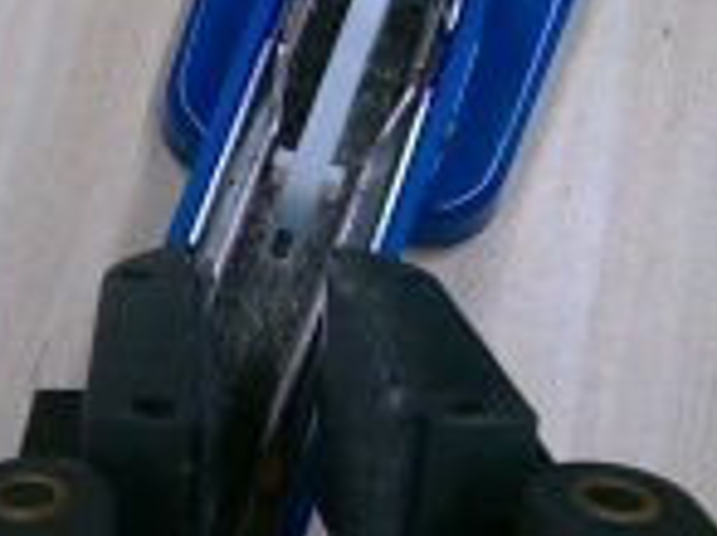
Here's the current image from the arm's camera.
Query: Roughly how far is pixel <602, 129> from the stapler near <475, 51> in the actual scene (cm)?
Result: Approximately 3.5 cm.
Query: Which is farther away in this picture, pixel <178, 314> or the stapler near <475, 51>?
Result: The stapler near <475, 51>.
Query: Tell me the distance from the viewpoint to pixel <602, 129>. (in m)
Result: Close to 0.164 m.
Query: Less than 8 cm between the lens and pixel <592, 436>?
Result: nope
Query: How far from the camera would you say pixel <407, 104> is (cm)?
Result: Close to 11.6 cm.
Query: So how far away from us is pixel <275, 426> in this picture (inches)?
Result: Pixel <275, 426> sits about 4.0 in away.
